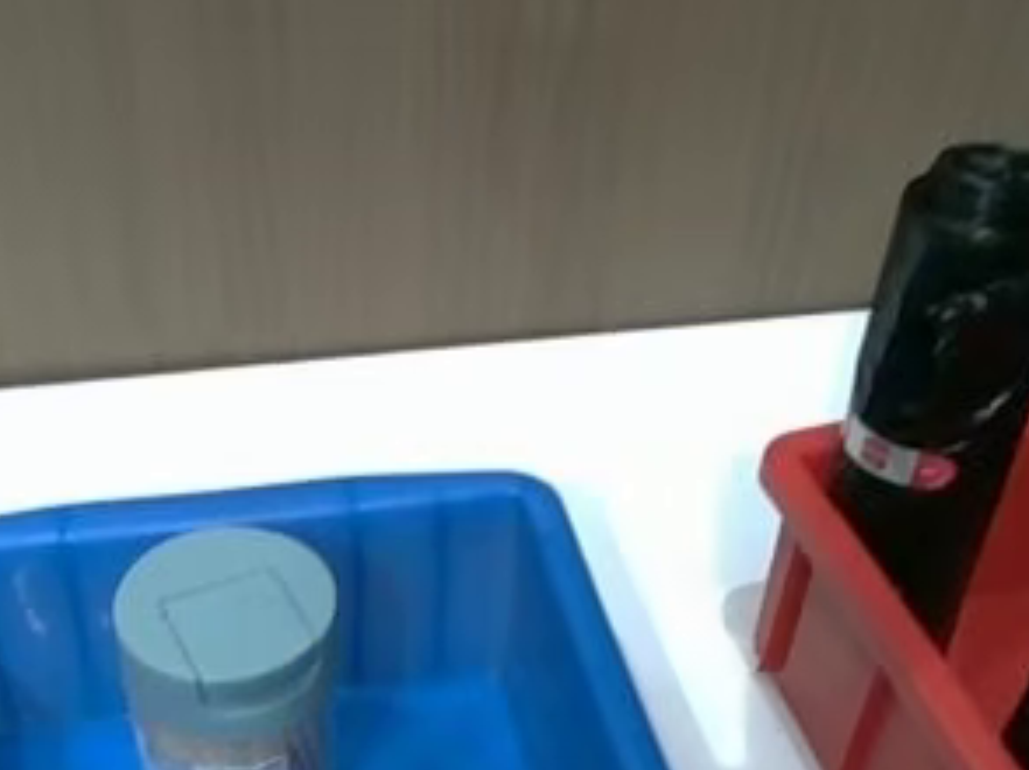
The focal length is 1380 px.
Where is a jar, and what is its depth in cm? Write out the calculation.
Location: (222, 617)
Endpoints: (131, 708), (327, 708)
Size in the image = 327 − 131 = 196 px
Physical size ≈ 4.2 cm
Distance = focal length × physical size / size in the image = 1380 × 4.2 / 196 = 29.6 cm
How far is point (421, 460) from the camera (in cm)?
47.8
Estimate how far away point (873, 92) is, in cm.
49.8
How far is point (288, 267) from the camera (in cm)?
49.0
